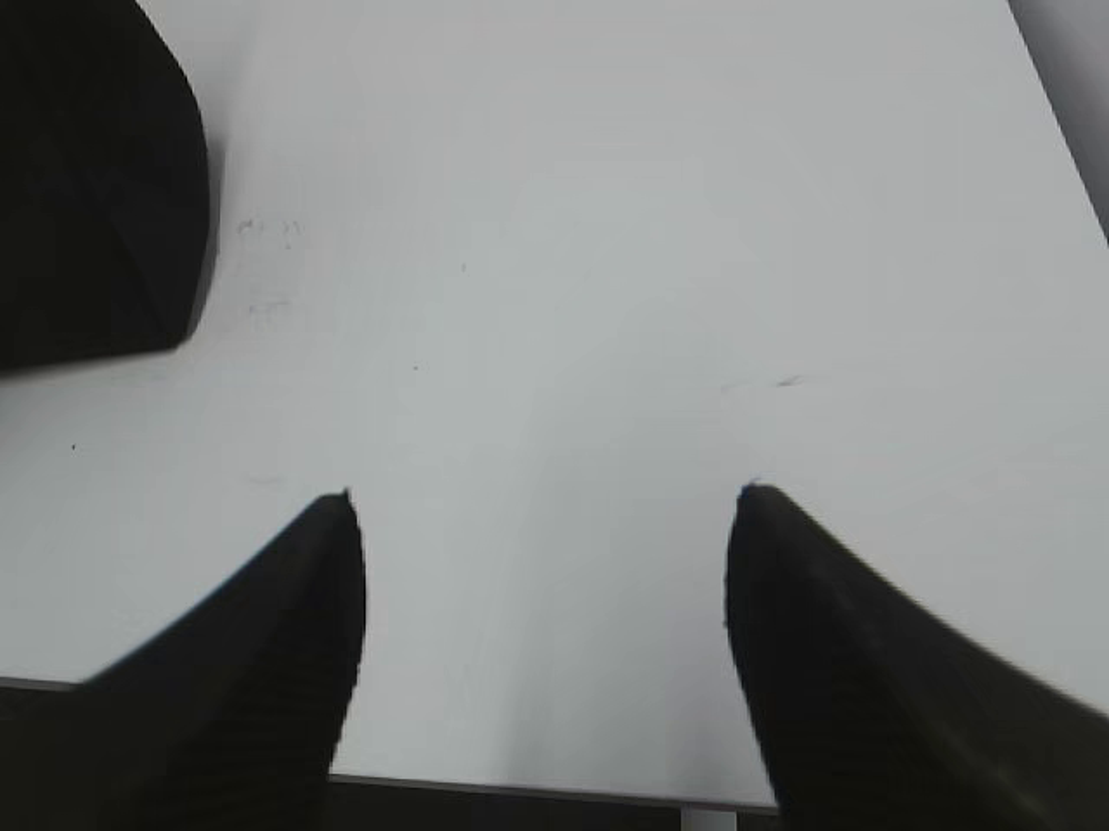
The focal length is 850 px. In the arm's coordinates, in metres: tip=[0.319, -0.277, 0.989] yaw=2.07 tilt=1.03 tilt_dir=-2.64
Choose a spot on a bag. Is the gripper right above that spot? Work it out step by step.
Bag: at (87, 175)
Spot straight below the gripper: (548, 801)
Error right in the picture ≈ -0.173 m
Error up in the picture ≈ 0.208 m
Picture right, in the arm's axes = (cos(yaw), sin(yaw)) = (cos(2.07), sin(2.07)) = (-0.479, 0.878)
Picture up, in the arm's axes = (-sin(yaw), cos(yaw)) = (-0.878, -0.479)
Move = error right × picture right + error up × picture up = -0.173 × (-0.479, 0.878) + 0.208 × (-0.878, -0.479) = (-0.100, -0.252) m
Target = tip + move = (0.319, -0.277) + (-0.100, -0.252) = (0.219, -0.529) m
Length of the move = √((-0.100)² + (-0.252)²) = 0.271 m
Lined up (within 0.02 m)? 0.271 ≥ 0.02, so no
